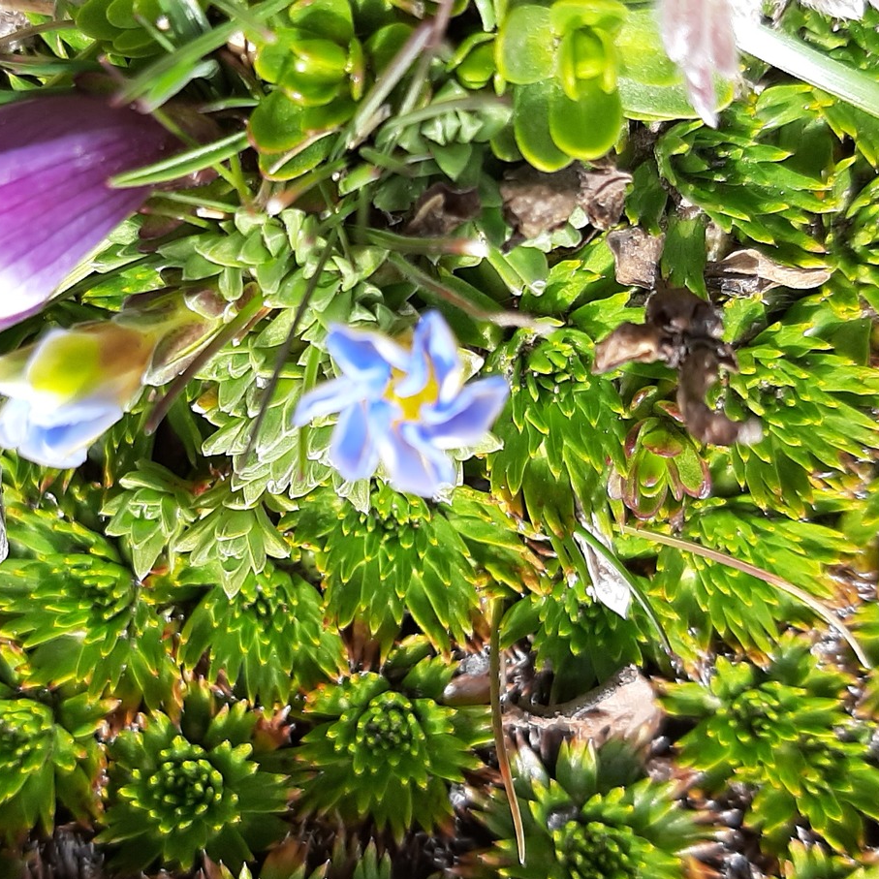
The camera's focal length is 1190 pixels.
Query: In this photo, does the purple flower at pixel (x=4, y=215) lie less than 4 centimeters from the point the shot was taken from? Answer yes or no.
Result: no
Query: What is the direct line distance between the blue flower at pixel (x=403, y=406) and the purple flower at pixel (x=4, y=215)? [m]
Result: Somewhere around 0.034 meters.
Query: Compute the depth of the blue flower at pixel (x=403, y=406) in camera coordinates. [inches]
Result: Roughly 3.4 inches.
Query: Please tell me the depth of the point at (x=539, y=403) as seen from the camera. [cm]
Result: Depth: 13.2 centimeters.
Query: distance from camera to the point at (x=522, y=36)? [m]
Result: That's 0.091 meters.
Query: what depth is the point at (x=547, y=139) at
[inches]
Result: I'd estimate 3.7 inches.
